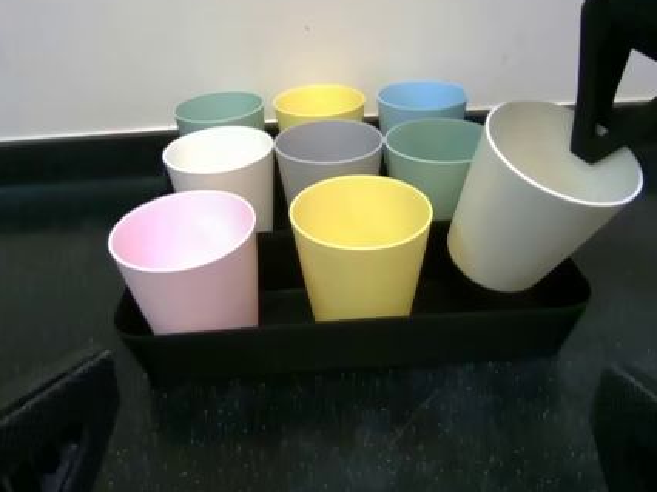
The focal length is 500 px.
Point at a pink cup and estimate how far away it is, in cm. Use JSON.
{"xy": [182, 239], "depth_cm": 29.2}
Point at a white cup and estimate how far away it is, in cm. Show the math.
Pixel: (540, 199)
Opposite edges: (481, 138), (577, 247)
Apparent size = sqrt((577 - 481)**2 + (247 - 138)**2) = 145 px
Actual size ~ 7.1 cm
Distance from the camera = focal length * actual size / apparent size = 500 * 7.1 / 145 = 24.5 cm
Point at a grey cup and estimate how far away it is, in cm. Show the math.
Pixel: (327, 148)
Opposite edges: (280, 169), (382, 134)
Apparent size = sqrt((382 - 280)**2 + (169 - 134)**2) = 108 px
Actual size ~ 7.7 cm
Distance from the camera = focal length * actual size / apparent size = 500 * 7.7 / 108 = 35.6 cm
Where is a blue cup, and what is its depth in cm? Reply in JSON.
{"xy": [429, 94], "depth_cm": 43.8}
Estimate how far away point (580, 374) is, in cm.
27.8
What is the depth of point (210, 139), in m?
0.385
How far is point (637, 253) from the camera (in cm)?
36.8
